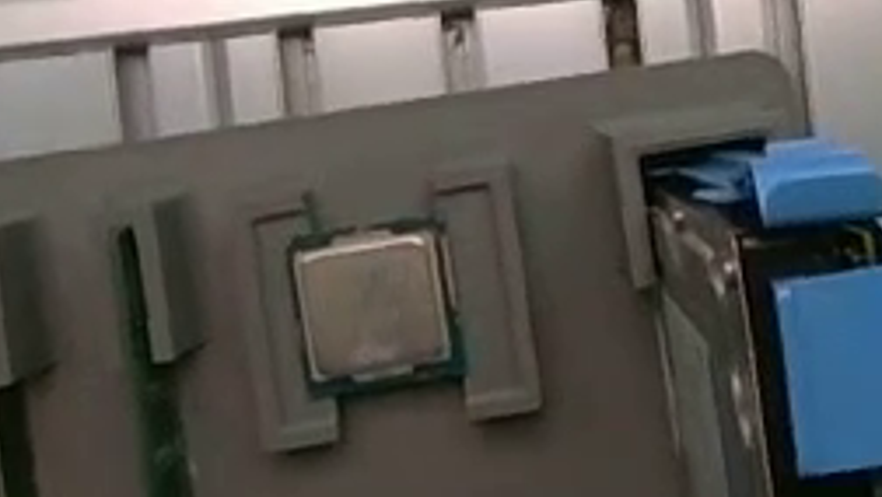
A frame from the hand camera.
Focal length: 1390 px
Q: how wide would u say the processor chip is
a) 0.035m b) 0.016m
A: a)
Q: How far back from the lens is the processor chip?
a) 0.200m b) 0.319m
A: b)
